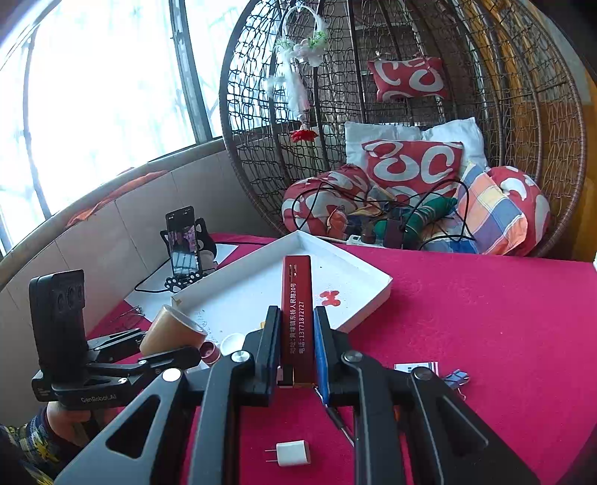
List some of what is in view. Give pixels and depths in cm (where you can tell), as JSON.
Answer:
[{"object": "wicker egg chair", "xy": [410, 112], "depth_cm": 76.1}, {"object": "blue binder clip", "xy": [458, 377], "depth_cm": 17.9}, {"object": "white plug adapter", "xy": [291, 452]}, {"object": "slim dark-red box", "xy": [297, 306], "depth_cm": 12.1}, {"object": "magenta cloth", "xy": [485, 317], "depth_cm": 23.7}]

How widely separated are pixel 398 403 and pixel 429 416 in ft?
0.06

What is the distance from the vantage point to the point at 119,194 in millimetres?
457

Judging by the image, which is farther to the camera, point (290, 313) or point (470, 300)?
point (470, 300)

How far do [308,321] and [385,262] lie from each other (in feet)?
1.09

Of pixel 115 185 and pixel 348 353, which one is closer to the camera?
pixel 348 353

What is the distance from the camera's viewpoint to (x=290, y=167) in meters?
0.75

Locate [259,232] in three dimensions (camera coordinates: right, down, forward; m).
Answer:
(-0.149, -0.079, 0.929)

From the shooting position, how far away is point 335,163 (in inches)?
33.65

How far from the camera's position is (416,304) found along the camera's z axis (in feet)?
1.00

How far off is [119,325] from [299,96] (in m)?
0.75

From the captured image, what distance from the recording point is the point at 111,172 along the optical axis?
55.2 centimetres

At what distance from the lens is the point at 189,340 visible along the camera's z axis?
0.536 feet

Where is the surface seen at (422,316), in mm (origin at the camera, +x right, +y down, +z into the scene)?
(179, 91, 284)

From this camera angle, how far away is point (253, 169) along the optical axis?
24.78 inches

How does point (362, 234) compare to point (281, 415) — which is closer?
point (281, 415)

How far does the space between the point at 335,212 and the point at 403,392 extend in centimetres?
50.9

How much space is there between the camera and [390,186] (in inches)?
28.27
